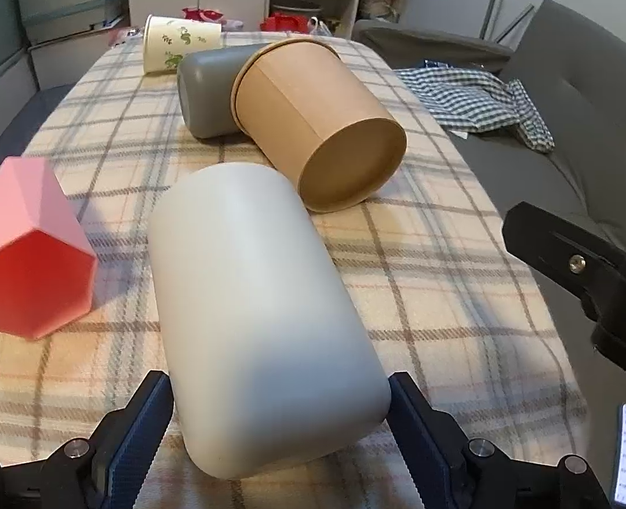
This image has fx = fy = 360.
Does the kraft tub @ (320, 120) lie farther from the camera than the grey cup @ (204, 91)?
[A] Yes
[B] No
B
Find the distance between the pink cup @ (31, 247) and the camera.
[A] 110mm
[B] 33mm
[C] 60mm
A
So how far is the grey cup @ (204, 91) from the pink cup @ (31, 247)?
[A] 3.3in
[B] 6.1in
B
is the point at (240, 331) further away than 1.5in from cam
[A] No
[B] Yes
B
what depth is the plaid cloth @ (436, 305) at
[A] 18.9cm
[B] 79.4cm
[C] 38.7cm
A
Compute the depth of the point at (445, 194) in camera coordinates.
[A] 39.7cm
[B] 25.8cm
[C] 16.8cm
B
